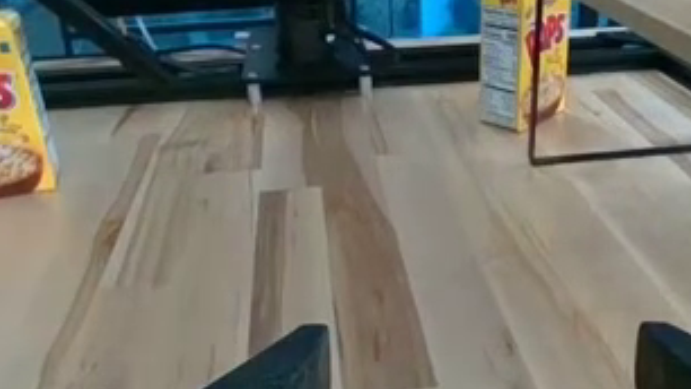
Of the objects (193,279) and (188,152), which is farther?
(188,152)

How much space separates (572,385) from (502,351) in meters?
0.040

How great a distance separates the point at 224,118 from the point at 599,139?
0.332m

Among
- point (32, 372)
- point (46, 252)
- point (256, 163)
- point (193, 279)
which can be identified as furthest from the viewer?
point (256, 163)

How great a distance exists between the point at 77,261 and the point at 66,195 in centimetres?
10.6

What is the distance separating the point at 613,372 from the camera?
13.06 inches

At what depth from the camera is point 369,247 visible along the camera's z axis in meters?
0.455

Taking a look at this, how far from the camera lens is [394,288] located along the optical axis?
1.347ft

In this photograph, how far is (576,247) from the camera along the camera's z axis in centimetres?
43.8

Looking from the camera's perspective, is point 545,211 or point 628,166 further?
point 628,166

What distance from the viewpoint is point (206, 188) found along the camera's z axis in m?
0.546

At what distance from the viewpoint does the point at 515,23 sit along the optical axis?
57.4cm

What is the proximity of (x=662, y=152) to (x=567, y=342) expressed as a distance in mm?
270

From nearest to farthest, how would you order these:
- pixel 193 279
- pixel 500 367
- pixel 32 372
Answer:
pixel 500 367, pixel 32 372, pixel 193 279

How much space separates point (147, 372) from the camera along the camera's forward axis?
0.360m

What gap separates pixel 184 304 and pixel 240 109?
326mm

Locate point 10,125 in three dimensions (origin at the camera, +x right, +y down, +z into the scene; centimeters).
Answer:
(-22.9, -4.7, 53.2)

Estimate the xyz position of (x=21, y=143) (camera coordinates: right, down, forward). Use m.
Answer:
(-0.225, -0.035, 0.539)

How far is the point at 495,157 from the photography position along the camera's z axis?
1.863 feet

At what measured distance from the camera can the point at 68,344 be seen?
38.4 centimetres

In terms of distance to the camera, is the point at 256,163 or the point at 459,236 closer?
the point at 459,236

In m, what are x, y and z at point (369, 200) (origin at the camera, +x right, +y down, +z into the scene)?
(0.018, 0.004, 0.515)

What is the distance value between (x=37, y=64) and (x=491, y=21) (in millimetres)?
502
